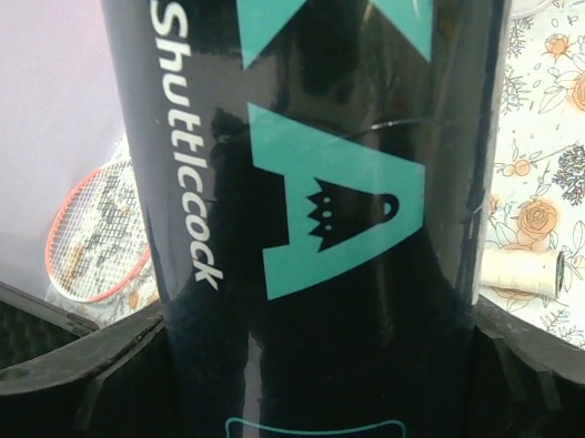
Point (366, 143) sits 60 mm from the camera.
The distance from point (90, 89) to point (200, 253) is 702 mm.
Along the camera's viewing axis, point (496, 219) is 343 mm out.
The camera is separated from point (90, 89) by 693 mm.
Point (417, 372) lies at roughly 78 mm from the camera.
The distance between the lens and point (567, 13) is 358 mm.
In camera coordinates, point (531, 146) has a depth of 344 mm.
